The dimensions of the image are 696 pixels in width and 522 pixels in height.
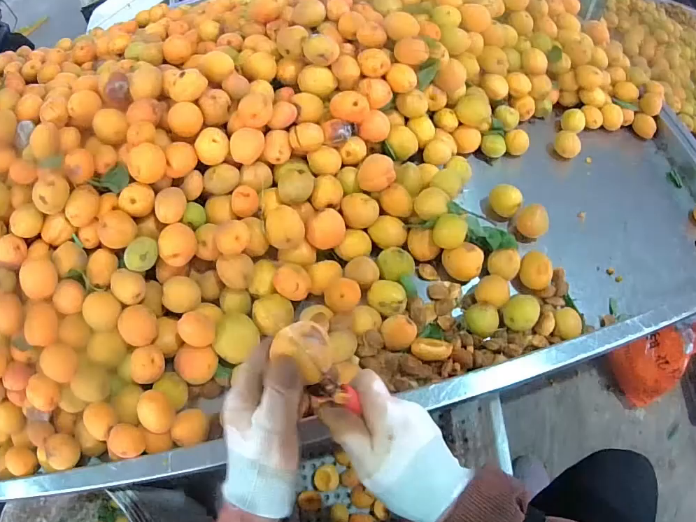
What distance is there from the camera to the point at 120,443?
37.2 cm

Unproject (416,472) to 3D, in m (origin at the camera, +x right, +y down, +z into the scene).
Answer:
(0.051, 0.149, 0.279)

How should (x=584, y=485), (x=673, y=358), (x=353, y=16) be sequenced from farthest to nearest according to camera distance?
1. (x=673, y=358)
2. (x=353, y=16)
3. (x=584, y=485)

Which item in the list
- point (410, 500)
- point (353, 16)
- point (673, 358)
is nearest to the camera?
point (410, 500)

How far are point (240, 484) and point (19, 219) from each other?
391 millimetres

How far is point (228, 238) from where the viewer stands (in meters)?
0.45

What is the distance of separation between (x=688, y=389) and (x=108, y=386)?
46.46 inches

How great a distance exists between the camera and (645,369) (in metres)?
0.73

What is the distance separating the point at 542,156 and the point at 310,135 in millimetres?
388

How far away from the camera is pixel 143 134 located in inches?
16.64

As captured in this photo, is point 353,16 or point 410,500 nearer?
point 410,500

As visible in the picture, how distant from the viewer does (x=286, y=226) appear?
1.561 ft

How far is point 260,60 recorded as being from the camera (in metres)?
0.52

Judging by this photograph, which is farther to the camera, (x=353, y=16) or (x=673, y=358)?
(x=673, y=358)

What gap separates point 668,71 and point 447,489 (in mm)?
1063

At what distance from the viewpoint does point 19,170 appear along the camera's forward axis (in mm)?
390

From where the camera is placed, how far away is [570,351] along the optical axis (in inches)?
16.52

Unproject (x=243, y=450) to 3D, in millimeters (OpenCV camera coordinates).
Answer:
(-73, 131, 274)

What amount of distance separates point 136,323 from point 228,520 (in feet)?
0.81

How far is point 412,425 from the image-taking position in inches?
11.48

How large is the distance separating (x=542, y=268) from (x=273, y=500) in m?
0.40

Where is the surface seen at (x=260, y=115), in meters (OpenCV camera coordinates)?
(-0.098, -0.171, 0.473)
